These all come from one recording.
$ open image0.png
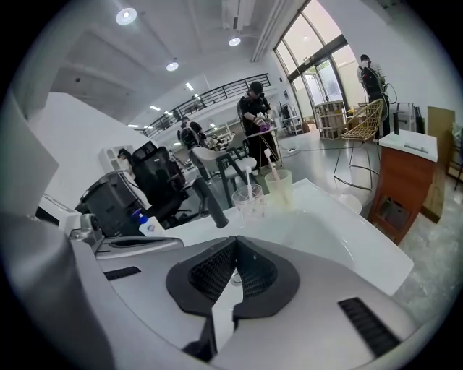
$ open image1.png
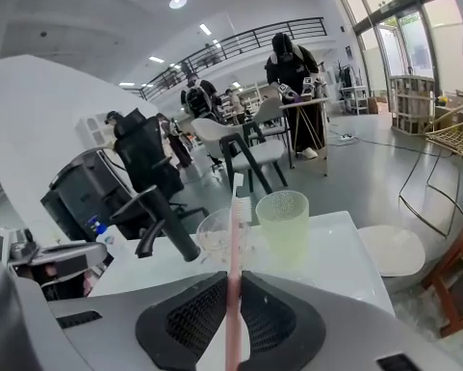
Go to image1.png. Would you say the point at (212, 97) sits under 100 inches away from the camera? yes
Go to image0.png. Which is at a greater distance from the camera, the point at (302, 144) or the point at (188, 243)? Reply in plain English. Between the point at (302, 144) and the point at (188, 243), the more distant from the lens is the point at (302, 144).
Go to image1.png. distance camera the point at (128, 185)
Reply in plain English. The point at (128, 185) appears at a camera distance of 53.9 inches.
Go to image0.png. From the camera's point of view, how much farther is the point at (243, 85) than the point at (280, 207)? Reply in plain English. The difference in camera distance, the point at (243, 85) minus the point at (280, 207), is 161.3 inches.
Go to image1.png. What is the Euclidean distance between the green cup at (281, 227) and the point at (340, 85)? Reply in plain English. The distance from the green cup at (281, 227) to the point at (340, 85) is 220.7 inches.
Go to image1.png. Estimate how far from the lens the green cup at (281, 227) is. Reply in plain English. The estimated depth of the green cup at (281, 227) from the camera is 6.9 inches.
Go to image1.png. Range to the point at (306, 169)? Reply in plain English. From the lens, the point at (306, 169) is about 55.8 inches away.
